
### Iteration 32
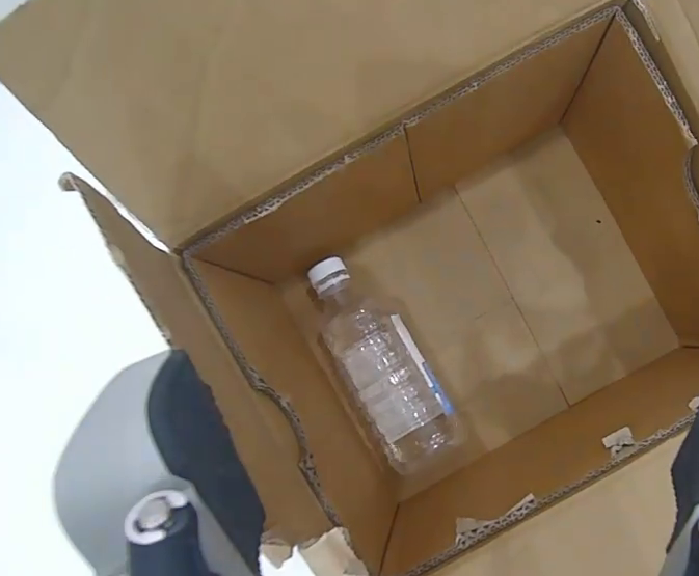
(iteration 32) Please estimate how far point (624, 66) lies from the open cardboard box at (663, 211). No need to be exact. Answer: 10 cm
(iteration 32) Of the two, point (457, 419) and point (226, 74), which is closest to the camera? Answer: point (226, 74)

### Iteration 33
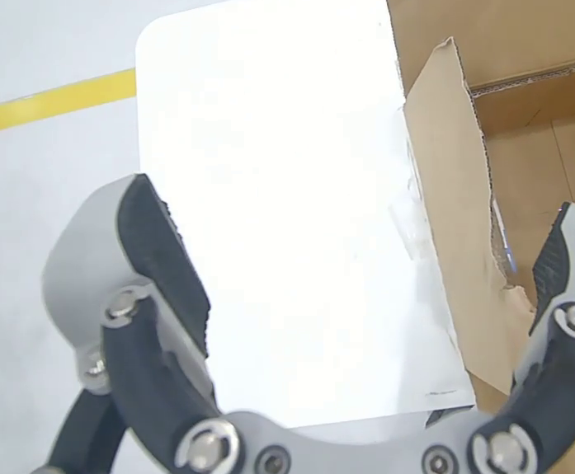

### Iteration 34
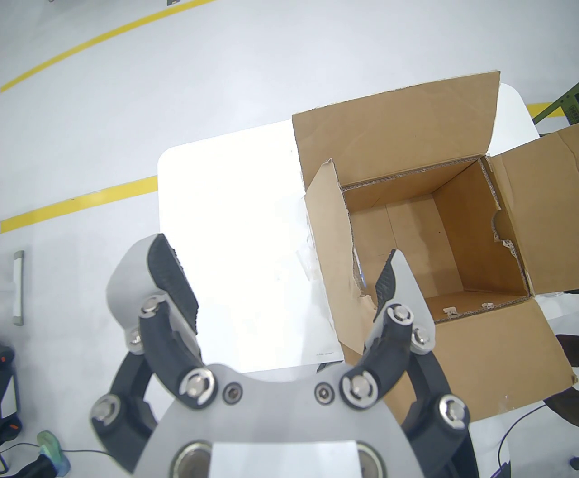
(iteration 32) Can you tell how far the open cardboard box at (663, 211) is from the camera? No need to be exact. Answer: 33 cm
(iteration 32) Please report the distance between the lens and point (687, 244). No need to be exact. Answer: 31 cm
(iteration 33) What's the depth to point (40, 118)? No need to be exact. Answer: 141 cm
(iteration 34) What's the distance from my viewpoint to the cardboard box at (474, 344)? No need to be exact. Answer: 27 cm
